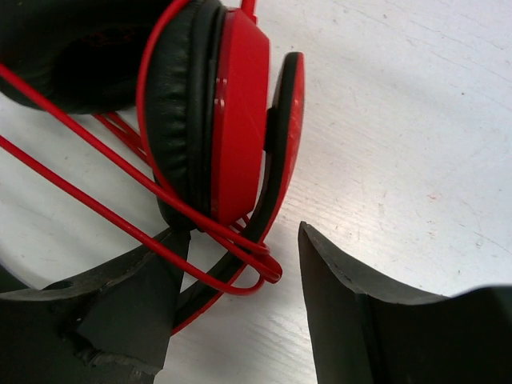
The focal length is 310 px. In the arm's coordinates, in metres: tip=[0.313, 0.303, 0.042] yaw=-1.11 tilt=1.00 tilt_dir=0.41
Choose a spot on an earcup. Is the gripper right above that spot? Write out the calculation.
Earcup: pixel (182, 71)
Where the gripper would land: (242, 231)
Gap right in the picture ≈ -0.021 m
Gap up in the picture ≈ 0.050 m
Picture right, in the arm's axes = (cos(yaw), sin(yaw)) = (cos(-1.11), sin(-1.11)) = (0.445, -0.896)
Picture up, in the arm's axes = (-sin(yaw), cos(yaw)) = (0.896, 0.445)
Move = gap right × picture right + gap up × picture up = -0.021 × (0.445, -0.896) + 0.050 × (0.896, 0.445) = (0.035, 0.041) m
Target = tip + move = (0.313, 0.303) + (0.035, 0.041) = (0.348, 0.344) m
Length of the move = √(0.035² + 0.041²) = 0.054 m
Lined up (within 0.02 m)? 0.054 ≥ 0.02, so no
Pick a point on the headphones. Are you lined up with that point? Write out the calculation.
Headphones: pixel (196, 87)
Where the gripper would land: (242, 231)
Gap right in the picture ≈ -0.017 m
Gap up in the picture ≈ 0.044 m
Picture right, in the arm's axes = (cos(yaw), sin(yaw)) = (cos(-1.11), sin(-1.11)) = (0.445, -0.896)
Picture up, in the arm's axes = (-sin(yaw), cos(yaw)) = (0.896, 0.445)
Move = gap right × picture right + gap up × picture up = -0.017 × (0.445, -0.896) + 0.044 × (0.896, 0.445) = (0.032, 0.035) m
Target = tip + move = (0.313, 0.303) + (0.032, 0.035) = (0.345, 0.338) m
Length of the move = √(0.032² + 0.035²) = 0.047 m
Lined up (within 0.02 m)? 0.047 ≥ 0.02, so no
